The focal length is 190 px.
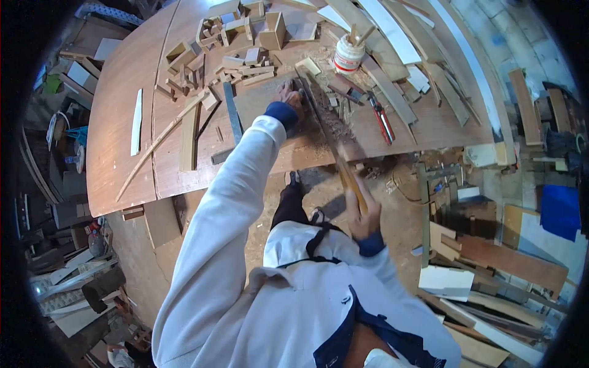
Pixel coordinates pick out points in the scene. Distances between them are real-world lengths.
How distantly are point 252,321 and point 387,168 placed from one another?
1.314 metres

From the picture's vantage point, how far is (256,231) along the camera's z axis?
1297 mm

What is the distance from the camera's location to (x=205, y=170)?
52.9 centimetres

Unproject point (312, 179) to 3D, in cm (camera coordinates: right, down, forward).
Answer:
(4.9, -7.4, 128.3)

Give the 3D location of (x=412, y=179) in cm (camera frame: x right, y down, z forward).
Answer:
(82.3, -8.0, 127.1)

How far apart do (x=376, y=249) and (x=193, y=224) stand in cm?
33.8

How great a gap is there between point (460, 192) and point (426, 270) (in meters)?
0.751

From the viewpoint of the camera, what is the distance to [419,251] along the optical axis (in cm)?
129.9

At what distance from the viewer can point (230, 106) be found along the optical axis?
510mm

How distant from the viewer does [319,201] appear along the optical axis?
50.93 inches

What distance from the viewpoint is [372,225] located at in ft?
1.147

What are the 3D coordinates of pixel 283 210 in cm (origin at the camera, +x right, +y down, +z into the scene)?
(-8.6, 8.0, 75.8)

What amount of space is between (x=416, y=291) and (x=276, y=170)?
172.2 cm

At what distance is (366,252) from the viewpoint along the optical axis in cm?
37.1

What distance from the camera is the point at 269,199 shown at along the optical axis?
4.264ft

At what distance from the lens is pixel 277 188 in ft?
4.306

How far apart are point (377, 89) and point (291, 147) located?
33.1 centimetres

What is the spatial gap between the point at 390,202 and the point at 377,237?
109.7 centimetres
